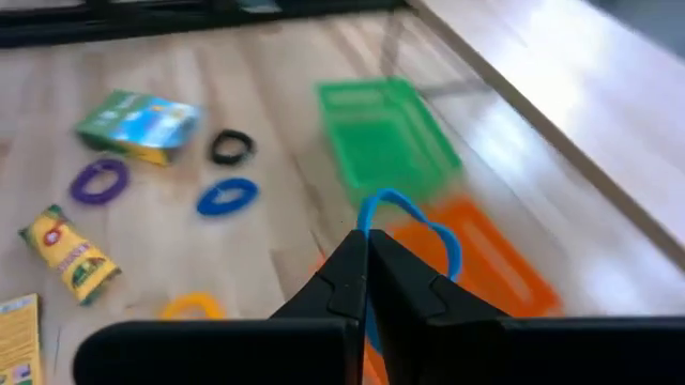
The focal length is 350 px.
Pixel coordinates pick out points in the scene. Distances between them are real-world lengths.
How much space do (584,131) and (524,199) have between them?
0.164 metres

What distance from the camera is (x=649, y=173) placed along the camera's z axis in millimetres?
217

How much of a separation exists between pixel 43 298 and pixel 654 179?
1.457ft

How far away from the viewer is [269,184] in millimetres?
367

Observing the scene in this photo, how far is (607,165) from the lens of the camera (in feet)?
0.715

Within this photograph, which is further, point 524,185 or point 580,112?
point 524,185

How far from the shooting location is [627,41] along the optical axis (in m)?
0.337

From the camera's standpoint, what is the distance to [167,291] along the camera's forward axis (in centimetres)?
28.7

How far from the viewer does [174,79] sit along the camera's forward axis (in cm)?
46.0

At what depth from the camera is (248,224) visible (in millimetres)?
335

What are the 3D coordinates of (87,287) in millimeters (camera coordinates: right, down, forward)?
(-194, 73, 264)

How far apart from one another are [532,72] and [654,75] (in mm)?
118

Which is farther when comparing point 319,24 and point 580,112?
point 319,24

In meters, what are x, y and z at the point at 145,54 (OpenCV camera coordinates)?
(-0.277, -0.195, 0.490)

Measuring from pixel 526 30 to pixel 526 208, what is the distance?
18.2 cm

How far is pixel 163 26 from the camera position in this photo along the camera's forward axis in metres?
0.519

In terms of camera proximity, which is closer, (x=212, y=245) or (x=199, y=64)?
(x=212, y=245)
